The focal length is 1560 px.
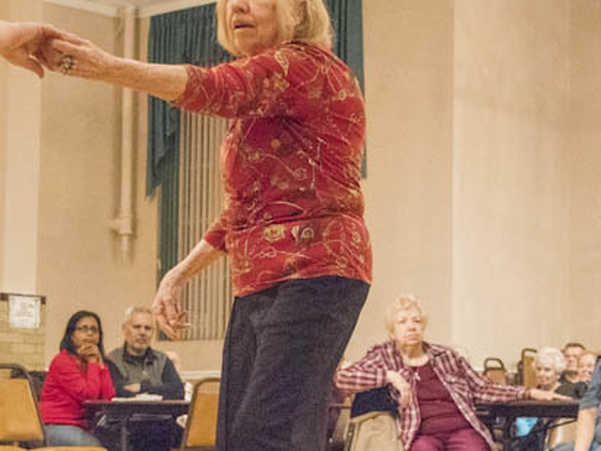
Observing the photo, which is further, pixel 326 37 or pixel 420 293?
pixel 420 293

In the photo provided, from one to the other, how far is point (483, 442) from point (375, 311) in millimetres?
5252

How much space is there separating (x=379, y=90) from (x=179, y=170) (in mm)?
1914

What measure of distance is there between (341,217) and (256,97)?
29cm

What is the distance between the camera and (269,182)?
9.20 ft

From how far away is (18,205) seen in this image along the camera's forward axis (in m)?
8.64

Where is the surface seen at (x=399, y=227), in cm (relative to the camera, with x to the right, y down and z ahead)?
(72, 2, 1160)

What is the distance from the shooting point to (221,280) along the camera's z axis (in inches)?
499

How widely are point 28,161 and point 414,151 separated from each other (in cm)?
373

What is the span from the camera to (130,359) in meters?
8.61

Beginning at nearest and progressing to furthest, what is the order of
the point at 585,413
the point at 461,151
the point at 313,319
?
1. the point at 313,319
2. the point at 585,413
3. the point at 461,151

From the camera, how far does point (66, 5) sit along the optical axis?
1271 centimetres

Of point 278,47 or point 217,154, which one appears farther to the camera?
point 217,154

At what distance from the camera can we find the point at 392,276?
457 inches

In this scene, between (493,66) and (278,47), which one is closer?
(278,47)

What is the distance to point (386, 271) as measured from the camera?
1165 cm

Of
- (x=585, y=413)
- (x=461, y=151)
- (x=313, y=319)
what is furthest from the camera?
(x=461, y=151)

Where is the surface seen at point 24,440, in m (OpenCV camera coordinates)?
(-1.20, 0.93, 6.71)

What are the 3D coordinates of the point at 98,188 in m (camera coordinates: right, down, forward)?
(-1.65, -0.31, 12.76)

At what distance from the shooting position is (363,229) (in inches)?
115

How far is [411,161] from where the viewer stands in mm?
11567

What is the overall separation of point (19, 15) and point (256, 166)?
603 cm

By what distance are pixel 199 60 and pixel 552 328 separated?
11.4ft
